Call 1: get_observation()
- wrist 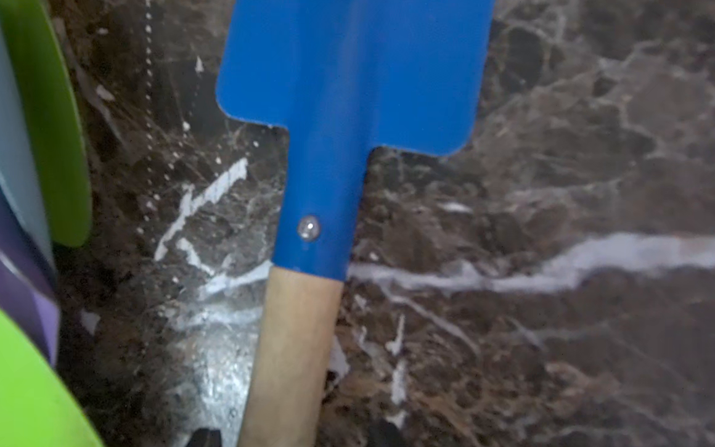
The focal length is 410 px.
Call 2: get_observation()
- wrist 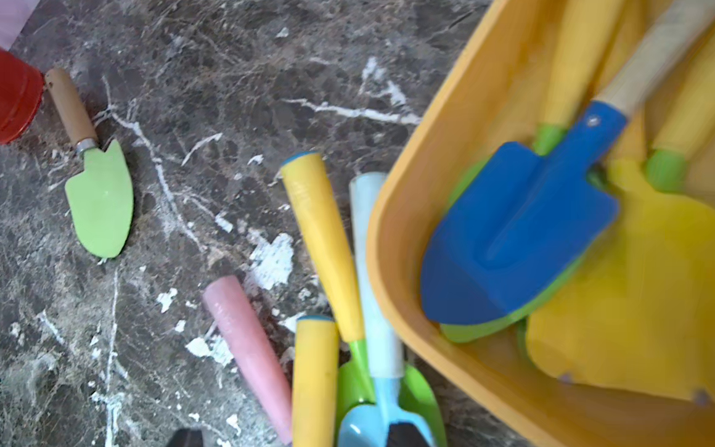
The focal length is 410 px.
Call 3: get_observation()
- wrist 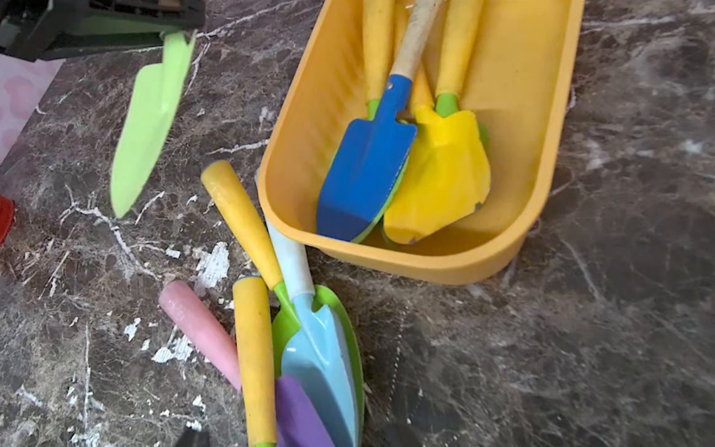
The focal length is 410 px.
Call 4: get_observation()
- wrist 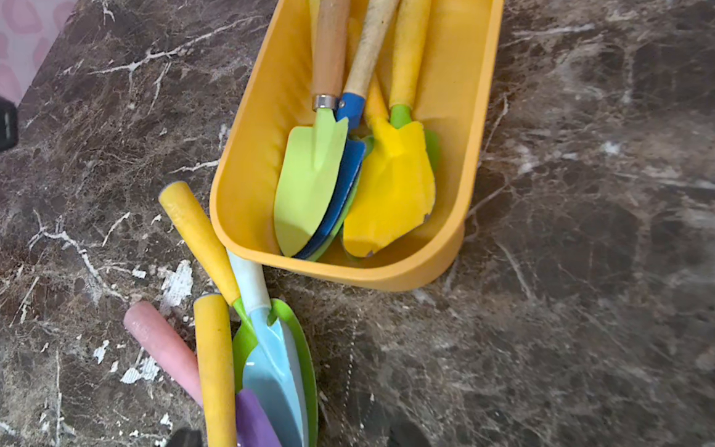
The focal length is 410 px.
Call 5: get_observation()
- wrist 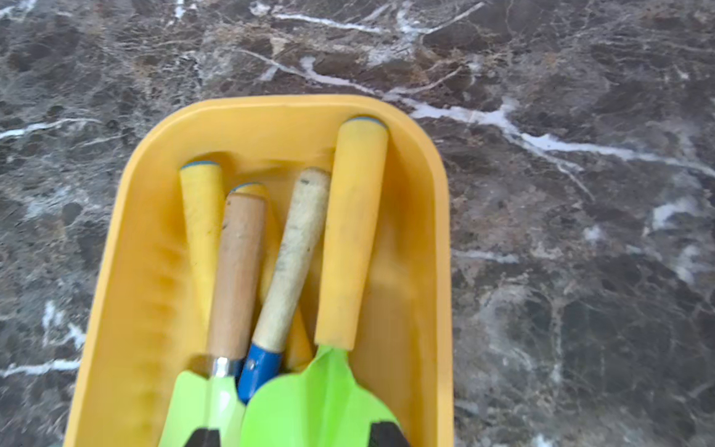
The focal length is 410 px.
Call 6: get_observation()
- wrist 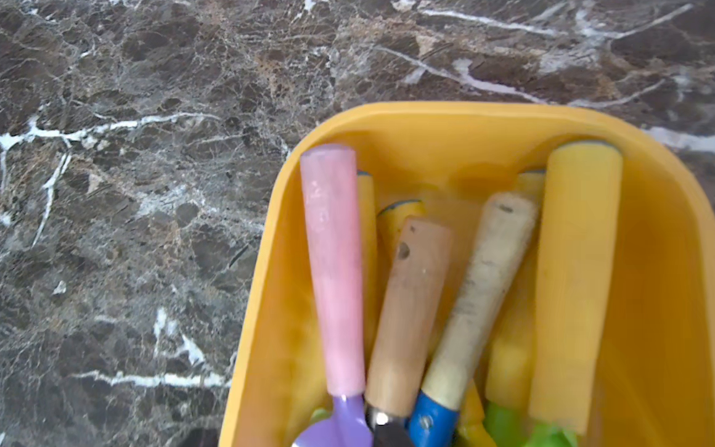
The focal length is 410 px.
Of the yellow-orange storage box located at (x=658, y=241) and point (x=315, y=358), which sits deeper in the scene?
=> Point (x=315, y=358), by depth.
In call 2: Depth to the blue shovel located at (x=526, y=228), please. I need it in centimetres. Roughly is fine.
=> It's roughly 22 centimeters from the lens.
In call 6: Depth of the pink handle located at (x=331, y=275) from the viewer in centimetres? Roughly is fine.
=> Looks like 18 centimeters.
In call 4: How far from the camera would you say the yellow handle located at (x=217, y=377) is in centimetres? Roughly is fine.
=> Approximately 26 centimeters.
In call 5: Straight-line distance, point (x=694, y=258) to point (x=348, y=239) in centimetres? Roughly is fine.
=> I'd say 18 centimeters.
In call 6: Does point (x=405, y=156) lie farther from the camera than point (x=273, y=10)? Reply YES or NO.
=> NO
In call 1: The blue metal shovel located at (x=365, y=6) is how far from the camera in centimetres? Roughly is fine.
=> It's roughly 10 centimeters from the lens.
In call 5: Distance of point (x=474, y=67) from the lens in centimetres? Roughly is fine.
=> I'd estimate 28 centimeters.
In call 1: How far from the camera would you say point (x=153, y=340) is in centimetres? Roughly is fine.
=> About 11 centimeters from the camera.
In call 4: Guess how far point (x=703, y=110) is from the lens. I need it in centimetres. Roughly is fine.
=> About 26 centimeters from the camera.
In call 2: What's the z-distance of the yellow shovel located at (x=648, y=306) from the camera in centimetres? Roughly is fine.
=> Roughly 20 centimeters.
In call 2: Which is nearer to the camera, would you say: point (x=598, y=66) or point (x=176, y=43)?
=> Point (x=598, y=66), by the look of it.
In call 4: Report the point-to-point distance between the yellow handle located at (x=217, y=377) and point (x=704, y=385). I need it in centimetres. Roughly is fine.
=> Straight line: 25 centimeters.
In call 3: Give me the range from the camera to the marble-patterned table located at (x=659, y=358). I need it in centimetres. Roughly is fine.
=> I'd say 23 centimeters.
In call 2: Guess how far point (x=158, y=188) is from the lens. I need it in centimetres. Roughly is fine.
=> Its depth is about 32 centimeters.
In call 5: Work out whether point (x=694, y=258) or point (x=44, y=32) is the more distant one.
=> Point (x=44, y=32), by depth.
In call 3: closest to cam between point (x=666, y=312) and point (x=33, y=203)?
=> Point (x=666, y=312) is the nearer one.
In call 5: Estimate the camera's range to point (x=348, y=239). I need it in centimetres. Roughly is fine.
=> I'd say 19 centimeters.
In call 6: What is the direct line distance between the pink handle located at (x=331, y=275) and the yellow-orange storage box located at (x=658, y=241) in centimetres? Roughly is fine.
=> Estimated: 13 centimeters.
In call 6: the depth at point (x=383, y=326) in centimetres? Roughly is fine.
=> The depth is 19 centimeters.
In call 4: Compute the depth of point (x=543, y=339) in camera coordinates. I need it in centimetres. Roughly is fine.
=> It's about 24 centimeters away.
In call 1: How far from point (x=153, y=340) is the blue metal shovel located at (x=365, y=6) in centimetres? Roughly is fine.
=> It comes to 10 centimeters.
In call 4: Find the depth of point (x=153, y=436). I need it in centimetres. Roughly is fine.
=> 29 centimeters.
